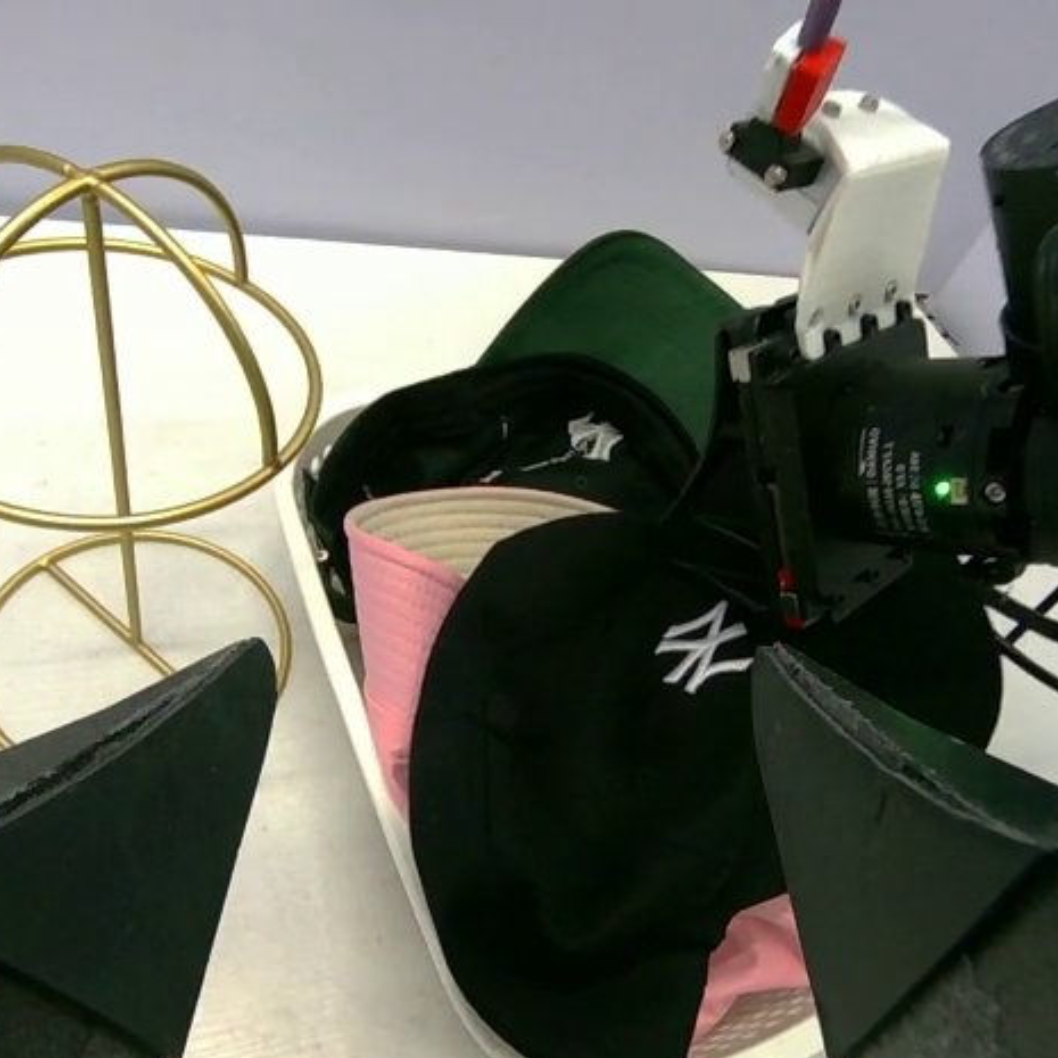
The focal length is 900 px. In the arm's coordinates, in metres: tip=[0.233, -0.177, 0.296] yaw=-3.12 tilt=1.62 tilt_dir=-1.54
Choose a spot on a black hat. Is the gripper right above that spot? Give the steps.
Black hat: at (597, 774)
Where the gripper would land: (322, 1052)
Error right in the image ≈ 0.070 m
Error up in the image ≈ 0.066 m
Image right, in the arm's axes = (cos(yaw), sin(yaw)) = (cos(-3.12), sin(-3.12)) = (-1.000, -0.022)
Image up, in the arm's axes = (-sin(yaw), cos(yaw)) = (0.022, -1.000)
Move = error right · image right + error up · image up = 0.070 · (-1.000, -0.022) + 0.066 · (0.022, -1.000) = (-0.069, -0.068) m
New position = tip + move = (0.233, -0.177) + (-0.069, -0.068) = (0.164, -0.245) m
Length of the move = √((-0.069)² + (-0.068)²) = 0.097 m
Lined up (within 0.02 m)? 0.097 ≥ 0.02, so no
